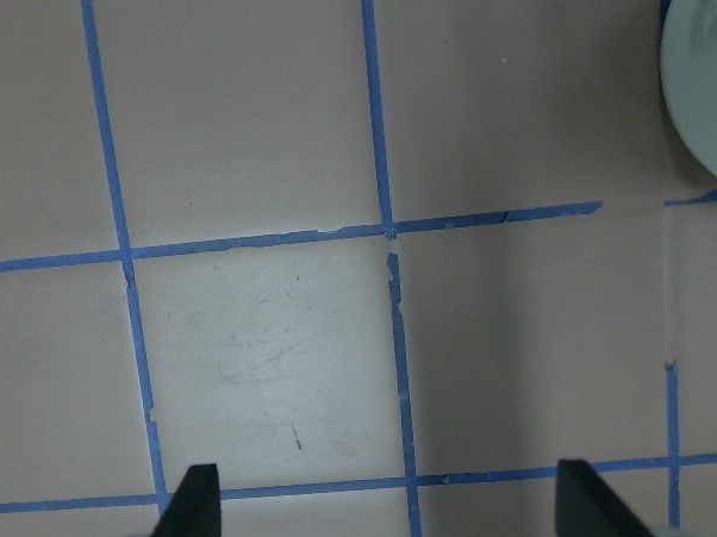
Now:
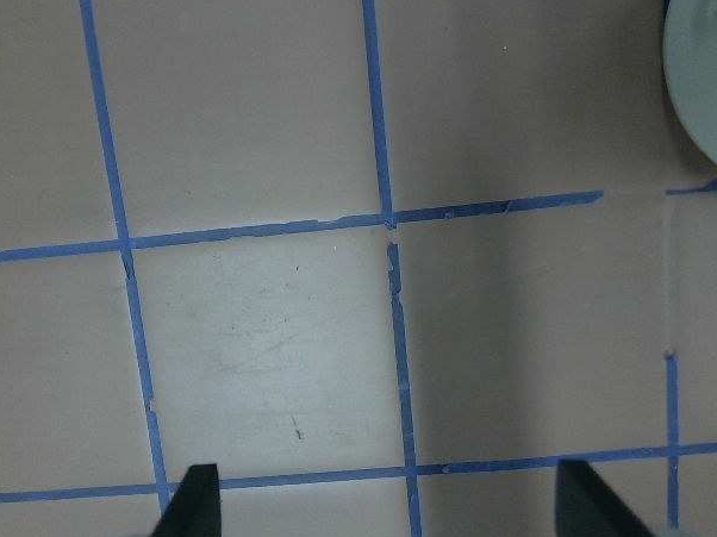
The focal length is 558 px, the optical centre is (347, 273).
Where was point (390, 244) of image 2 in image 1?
[390, 254]
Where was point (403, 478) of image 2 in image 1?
[403, 488]
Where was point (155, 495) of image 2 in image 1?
[155, 506]
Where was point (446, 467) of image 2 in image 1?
[446, 477]
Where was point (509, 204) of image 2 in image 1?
[508, 214]
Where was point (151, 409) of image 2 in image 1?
[152, 418]
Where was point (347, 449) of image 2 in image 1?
[347, 459]
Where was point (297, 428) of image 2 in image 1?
[297, 438]
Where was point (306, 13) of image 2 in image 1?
[307, 26]
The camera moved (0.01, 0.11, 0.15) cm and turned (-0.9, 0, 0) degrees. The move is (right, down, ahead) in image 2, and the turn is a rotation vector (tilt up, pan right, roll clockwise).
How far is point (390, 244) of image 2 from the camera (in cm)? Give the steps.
Same point in image 1: (390, 254)
Lens distortion: small
Corrected for the turn = (390, 254) rotated by (0.9, 0, 0) degrees = (390, 245)
Shift in y = 245 − 244 = 1 px, too small to triangulate
Depth ≈ 48.6 cm
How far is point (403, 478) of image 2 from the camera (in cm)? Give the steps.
Same point in image 1: (403, 488)
Lens distortion: small
Corrected for the turn = (403, 488) rotated by (0.9, 0, 0) degrees = (403, 478)
Shift in x = 403 − 403 = 0 px, too small to triangulate
Depth ≈ 52.4 cm
